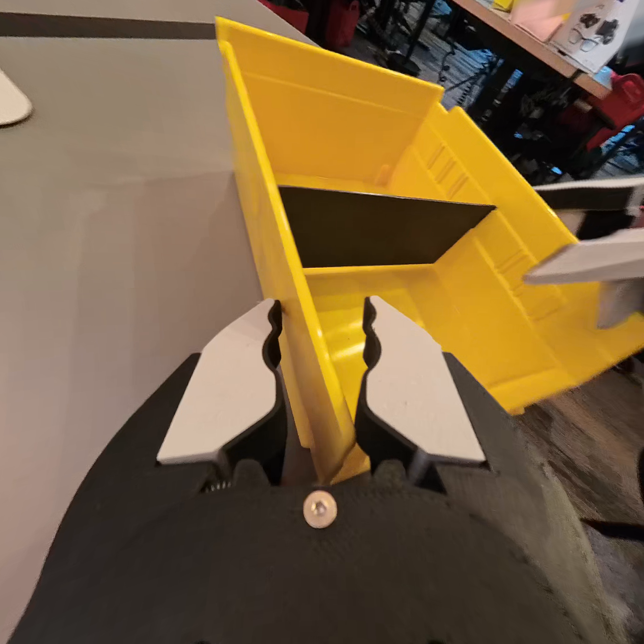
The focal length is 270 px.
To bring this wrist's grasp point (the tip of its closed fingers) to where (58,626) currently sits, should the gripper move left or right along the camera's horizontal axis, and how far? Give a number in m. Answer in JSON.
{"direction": "left", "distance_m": 0.038}

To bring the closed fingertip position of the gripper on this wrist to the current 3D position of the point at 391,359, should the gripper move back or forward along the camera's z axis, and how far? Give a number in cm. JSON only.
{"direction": "back", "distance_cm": 5.5}

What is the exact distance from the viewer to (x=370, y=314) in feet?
0.379

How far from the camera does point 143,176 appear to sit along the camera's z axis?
0.231 meters

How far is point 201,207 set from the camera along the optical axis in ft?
0.769

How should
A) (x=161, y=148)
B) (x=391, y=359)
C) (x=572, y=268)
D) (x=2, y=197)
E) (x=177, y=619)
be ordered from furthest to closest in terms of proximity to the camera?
(x=161, y=148)
(x=2, y=197)
(x=572, y=268)
(x=391, y=359)
(x=177, y=619)

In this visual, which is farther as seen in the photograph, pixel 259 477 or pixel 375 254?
pixel 375 254

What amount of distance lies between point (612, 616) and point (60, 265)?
0.373m

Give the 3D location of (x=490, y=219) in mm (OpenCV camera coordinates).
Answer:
(146, -88, 233)

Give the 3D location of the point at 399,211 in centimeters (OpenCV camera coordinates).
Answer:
(5.6, -8.0, 19.5)

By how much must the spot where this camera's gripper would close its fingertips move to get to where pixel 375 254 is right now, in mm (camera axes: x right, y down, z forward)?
(46, -48, 91)

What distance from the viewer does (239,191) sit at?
9.21 inches

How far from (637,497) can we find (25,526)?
74.24 inches

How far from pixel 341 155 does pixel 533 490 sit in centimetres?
31.3

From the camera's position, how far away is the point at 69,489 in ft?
0.416

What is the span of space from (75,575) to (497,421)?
0.297 feet

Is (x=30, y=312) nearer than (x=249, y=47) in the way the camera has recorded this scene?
Yes

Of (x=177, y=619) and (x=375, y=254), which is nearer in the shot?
(x=177, y=619)

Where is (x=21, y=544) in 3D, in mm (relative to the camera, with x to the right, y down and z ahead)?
(-127, 94, 114)

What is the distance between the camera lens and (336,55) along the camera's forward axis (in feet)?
0.710

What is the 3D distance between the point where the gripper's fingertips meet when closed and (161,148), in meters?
0.243

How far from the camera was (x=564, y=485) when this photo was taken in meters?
1.052

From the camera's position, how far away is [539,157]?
1.840 meters

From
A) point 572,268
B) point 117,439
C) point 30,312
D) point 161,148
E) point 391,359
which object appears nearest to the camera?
point 117,439

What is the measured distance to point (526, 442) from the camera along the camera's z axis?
43.23 inches

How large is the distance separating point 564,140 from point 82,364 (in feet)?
8.175

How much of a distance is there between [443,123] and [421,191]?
0.201 feet
